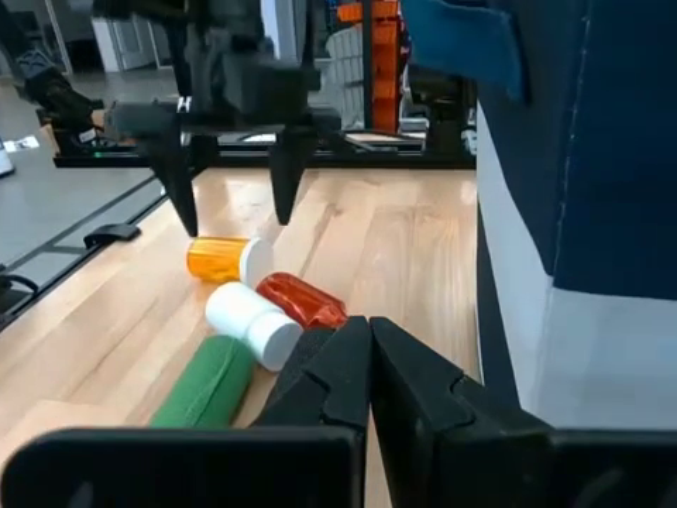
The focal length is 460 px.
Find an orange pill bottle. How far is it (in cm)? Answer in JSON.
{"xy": [310, 305], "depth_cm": 32.8}
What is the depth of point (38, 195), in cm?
322.6
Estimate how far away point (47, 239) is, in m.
2.595
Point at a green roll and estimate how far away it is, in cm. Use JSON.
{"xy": [200, 404], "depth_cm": 25.3}
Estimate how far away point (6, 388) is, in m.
0.321
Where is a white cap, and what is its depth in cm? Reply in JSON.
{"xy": [257, 256], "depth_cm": 40.9}
